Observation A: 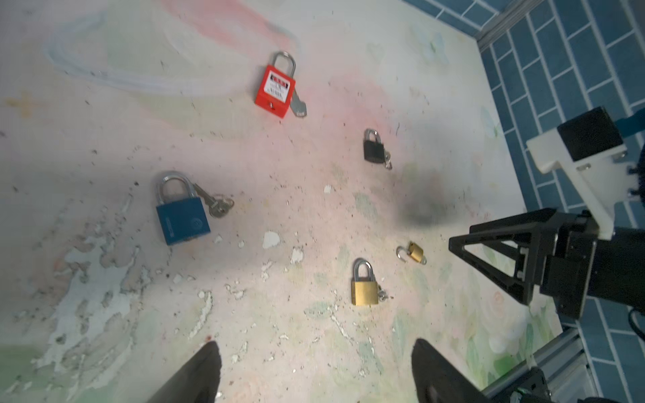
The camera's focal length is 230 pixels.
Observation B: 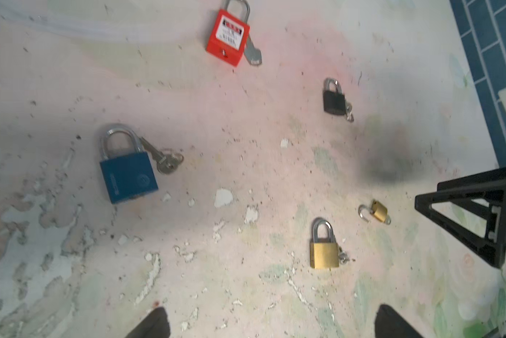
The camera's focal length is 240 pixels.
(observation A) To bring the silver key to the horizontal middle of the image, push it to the right.
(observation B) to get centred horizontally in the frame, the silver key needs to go right.
